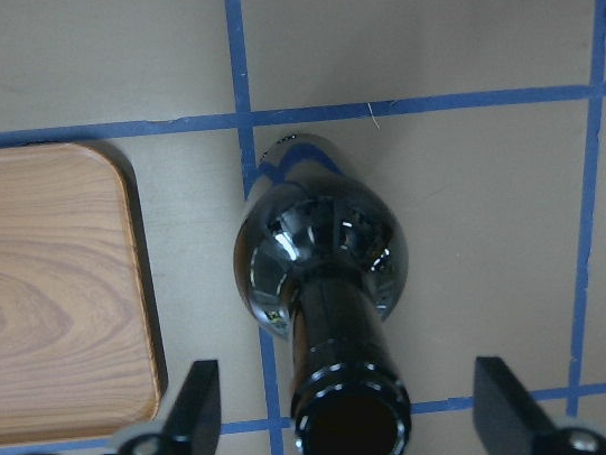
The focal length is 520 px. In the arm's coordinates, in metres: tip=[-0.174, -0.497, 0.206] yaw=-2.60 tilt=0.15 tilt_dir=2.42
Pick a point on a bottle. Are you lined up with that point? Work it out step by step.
Bottle: pixel (317, 248)
Where the gripper would land: (308, 201)
Error right in the image ≈ -0.006 m
Error up in the image ≈ 0.029 m, ignoring height (the point only appears below the landing spot because of the viewpoint)
Image right, in the arm's axes = (cos(yaw), sin(yaw)) = (cos(-2.60), sin(-2.60)) = (-0.857, -0.516)
Image up, in the arm's axes = (-sin(yaw), cos(yaw)) = (0.516, -0.857)
Move = error right * image right + error up * image up = -0.006 * (-0.857, -0.516) + 0.029 * (0.516, -0.857) = (0.020, -0.022) m
Target = tip + move = (-0.174, -0.497) + (0.020, -0.022) = (-0.154, -0.519) m
Length of the move = sqrt(0.020^2 + (-0.022)^2) = 0.030 m
Lined up (within 0.02 m)? 0.030 >= 0.02, so no
